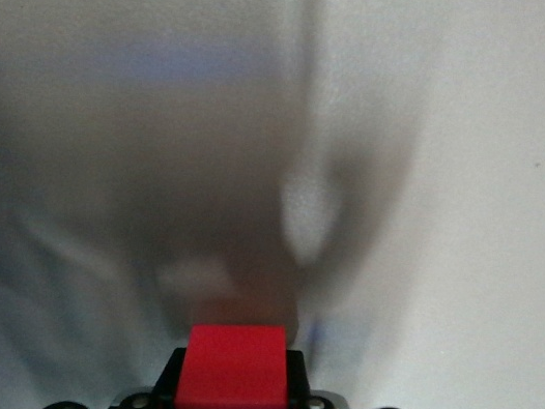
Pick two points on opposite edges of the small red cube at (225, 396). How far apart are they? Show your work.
True size ≈ 3.3 cm
Edges: (176, 396), (286, 396)
Apparent size = 286 - 176 = 110 px
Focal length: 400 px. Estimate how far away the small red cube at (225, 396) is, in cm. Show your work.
Depth = focal length · true size / apparent size = 400 · 3.3 / 110 = 12.0 cm
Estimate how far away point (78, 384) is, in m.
0.167
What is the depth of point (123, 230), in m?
0.122
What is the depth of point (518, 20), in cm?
9.3
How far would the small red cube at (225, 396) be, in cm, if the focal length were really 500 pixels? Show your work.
Depth = focal length · true size / apparent size = 500 · 3.3 / 110 = 15.0 cm
